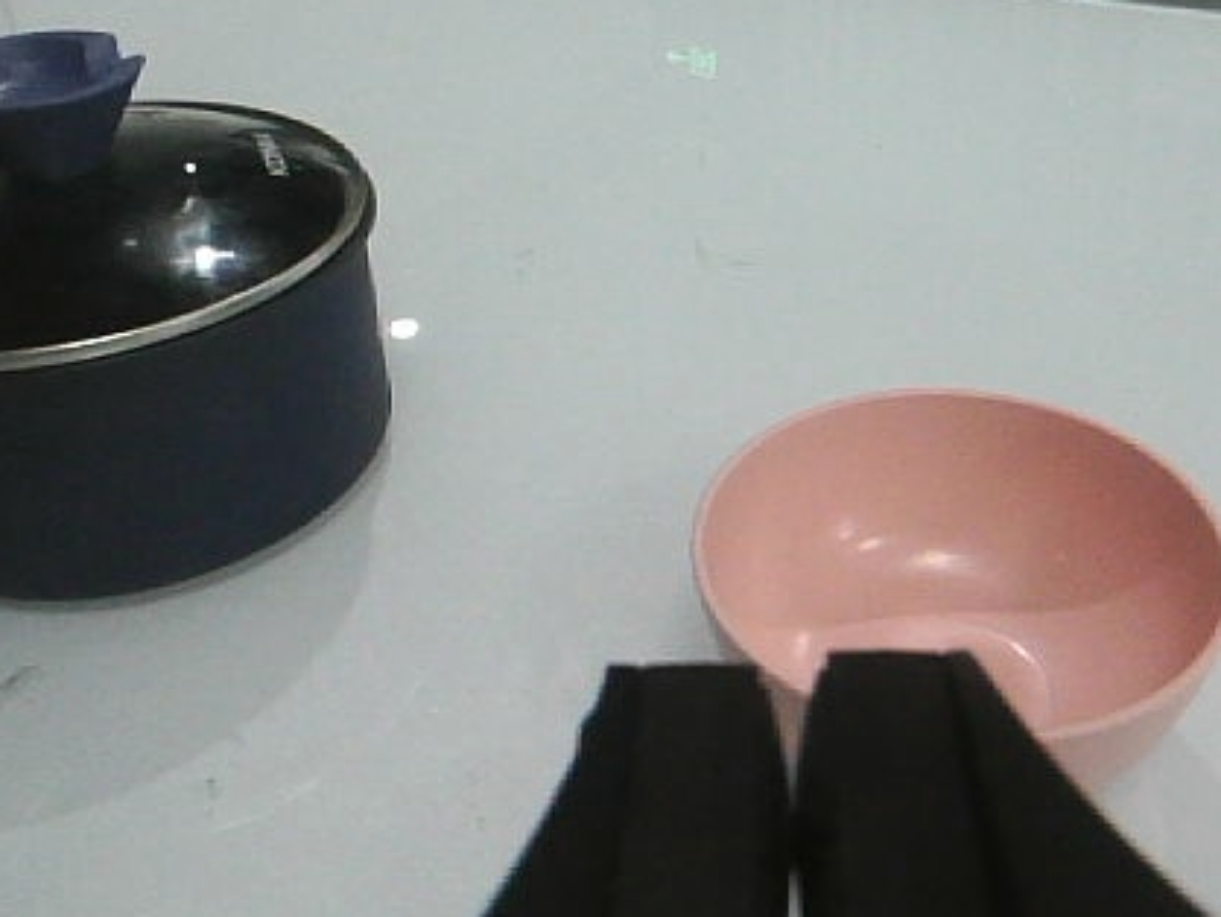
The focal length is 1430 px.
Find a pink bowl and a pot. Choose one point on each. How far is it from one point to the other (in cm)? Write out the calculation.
Pink bowl: pixel (994, 527), depth ≈ 41.3 cm
Pot: pixel (106, 378), depth ≈ 37.9 cm
Gap across the image ≈ 24.2 cm
Depth gap = 41.3 - 37.9 = 3.4 cm
Straight-line distance = √(gap across the image² + depth gap²) = √(24.2² + 3.4²) = 24.4 cm
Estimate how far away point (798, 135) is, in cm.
70.8
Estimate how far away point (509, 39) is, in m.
0.827
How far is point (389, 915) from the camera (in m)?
0.337
